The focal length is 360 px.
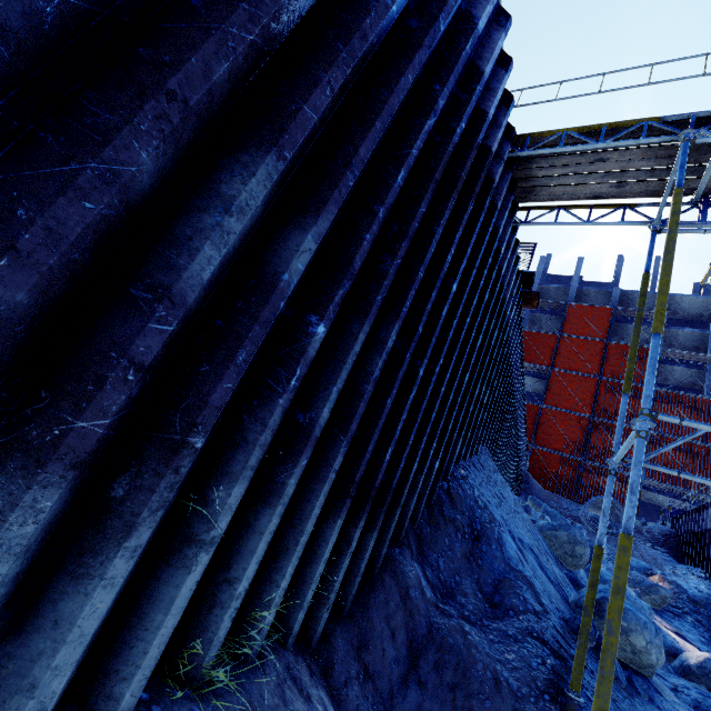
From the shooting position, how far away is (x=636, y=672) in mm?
5391

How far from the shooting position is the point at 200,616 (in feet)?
7.44

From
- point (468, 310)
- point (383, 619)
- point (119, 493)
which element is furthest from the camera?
point (468, 310)

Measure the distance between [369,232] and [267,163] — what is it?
111cm

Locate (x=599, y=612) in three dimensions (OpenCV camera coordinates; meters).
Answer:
(3.83, 4.04, 5.58)

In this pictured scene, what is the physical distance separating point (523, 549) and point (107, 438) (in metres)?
7.06

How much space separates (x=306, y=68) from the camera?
2.11 meters

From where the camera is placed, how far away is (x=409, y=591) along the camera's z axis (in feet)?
14.5

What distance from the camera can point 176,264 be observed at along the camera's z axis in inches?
64.9

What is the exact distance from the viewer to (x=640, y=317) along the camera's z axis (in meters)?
5.08

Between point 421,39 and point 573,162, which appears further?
point 573,162

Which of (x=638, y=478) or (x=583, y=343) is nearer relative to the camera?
(x=638, y=478)

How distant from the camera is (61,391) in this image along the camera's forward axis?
141 cm

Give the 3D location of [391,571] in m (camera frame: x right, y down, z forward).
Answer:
(0.46, 2.74, 4.50)

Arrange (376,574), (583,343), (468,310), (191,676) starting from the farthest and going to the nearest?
(583,343), (468,310), (376,574), (191,676)

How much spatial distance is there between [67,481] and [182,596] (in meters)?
1.04

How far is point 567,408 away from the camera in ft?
107

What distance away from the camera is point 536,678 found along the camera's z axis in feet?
12.9

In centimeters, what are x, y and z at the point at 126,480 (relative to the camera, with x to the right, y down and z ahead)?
(-110, 60, 171)

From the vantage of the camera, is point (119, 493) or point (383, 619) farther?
point (383, 619)

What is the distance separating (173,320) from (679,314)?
50357 mm

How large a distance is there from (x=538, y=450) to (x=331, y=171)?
3501cm

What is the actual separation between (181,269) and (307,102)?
49.7 inches
